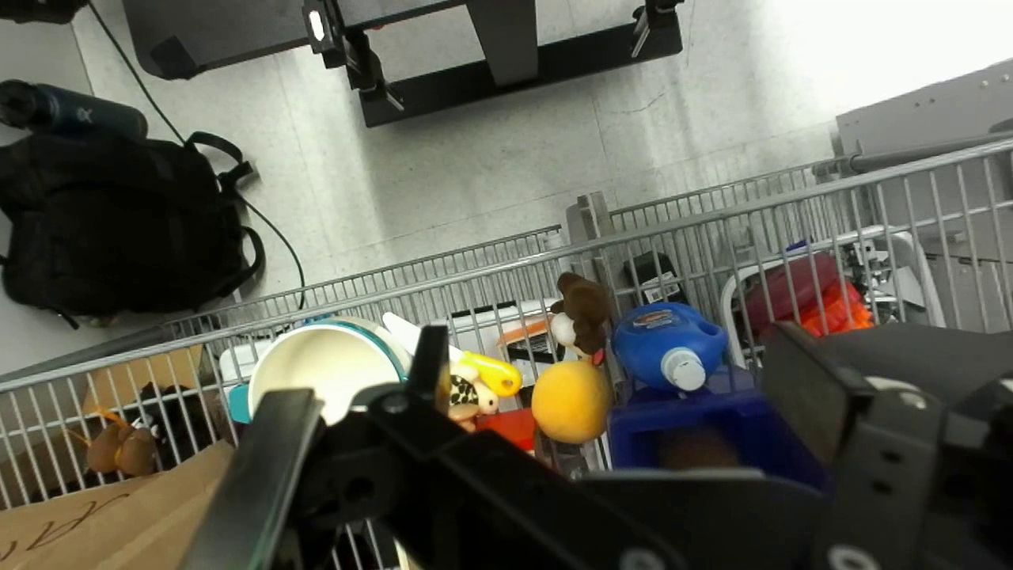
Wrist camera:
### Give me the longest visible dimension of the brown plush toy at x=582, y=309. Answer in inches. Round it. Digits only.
2

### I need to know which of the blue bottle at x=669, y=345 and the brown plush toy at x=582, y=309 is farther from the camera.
brown plush toy

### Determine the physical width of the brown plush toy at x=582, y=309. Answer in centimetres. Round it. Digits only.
4

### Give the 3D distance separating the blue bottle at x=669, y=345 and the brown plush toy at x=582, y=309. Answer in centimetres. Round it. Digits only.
8

